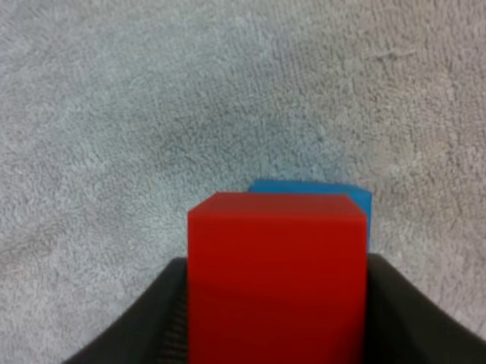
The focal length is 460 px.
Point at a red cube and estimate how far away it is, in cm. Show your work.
Location: (277, 263)
Edge pixels: (188, 278), (365, 278)
Span in the image = 365 - 188 = 177 px
True span ≈ 4.0 cm
Depth = focal length × true span / span in the image = 460 × 4.0 / 177 = 10.4 cm
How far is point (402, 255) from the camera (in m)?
0.199
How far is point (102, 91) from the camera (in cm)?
19.4
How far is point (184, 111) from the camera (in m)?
0.194
